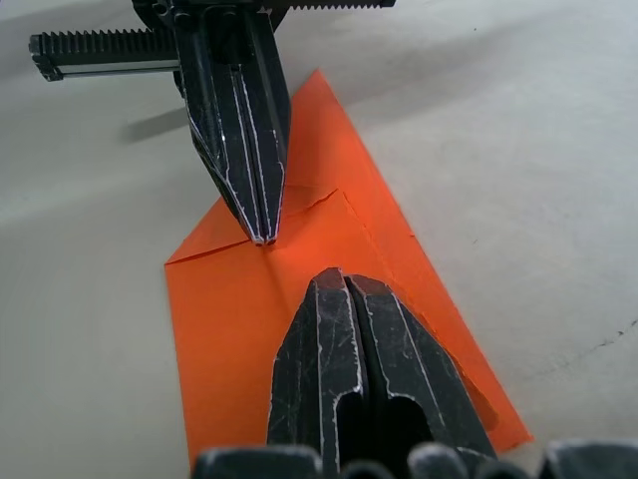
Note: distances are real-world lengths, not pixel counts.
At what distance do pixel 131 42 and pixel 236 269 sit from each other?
0.09m

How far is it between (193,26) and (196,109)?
0.03 metres

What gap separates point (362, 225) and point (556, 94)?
91mm

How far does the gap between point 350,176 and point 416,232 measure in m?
0.03

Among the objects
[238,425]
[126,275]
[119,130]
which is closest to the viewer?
[238,425]

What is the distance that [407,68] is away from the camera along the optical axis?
0.517 feet

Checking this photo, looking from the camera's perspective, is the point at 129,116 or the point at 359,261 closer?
the point at 359,261

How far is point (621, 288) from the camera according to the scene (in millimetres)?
101

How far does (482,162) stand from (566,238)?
35 millimetres

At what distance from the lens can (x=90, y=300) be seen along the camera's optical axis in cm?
11.5

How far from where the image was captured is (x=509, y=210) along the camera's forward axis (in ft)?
0.38

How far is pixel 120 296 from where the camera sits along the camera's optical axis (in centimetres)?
11.4

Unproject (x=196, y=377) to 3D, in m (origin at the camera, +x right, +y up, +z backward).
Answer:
(-0.031, -0.036, -0.099)

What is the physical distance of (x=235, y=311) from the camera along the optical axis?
0.356 feet

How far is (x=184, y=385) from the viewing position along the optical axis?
9.8 centimetres

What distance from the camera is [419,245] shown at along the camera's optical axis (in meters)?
0.11

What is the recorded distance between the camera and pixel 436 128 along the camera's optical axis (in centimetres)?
13.8

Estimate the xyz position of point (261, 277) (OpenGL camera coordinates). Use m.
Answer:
(-0.017, -0.012, -0.113)

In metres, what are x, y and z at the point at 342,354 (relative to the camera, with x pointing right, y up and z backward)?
(0.004, -0.019, -0.064)

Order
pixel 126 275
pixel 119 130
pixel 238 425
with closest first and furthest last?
pixel 238 425
pixel 126 275
pixel 119 130

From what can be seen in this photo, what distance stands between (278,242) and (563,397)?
0.08 meters

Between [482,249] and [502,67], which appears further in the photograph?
[502,67]

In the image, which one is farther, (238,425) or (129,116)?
(129,116)
